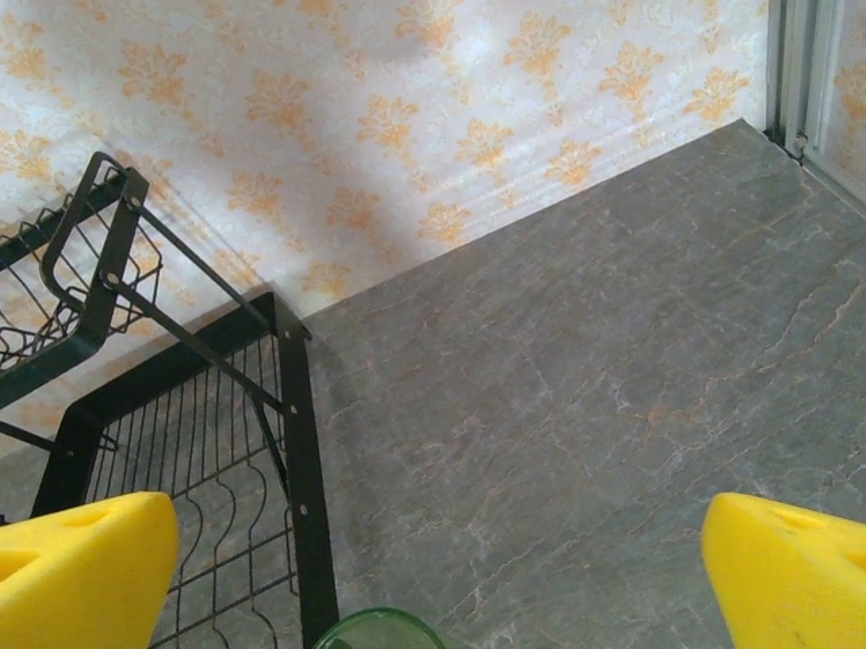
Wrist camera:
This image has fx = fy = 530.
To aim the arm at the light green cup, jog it 29 mm left and 154 mm down.
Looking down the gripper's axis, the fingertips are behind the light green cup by 82 mm.
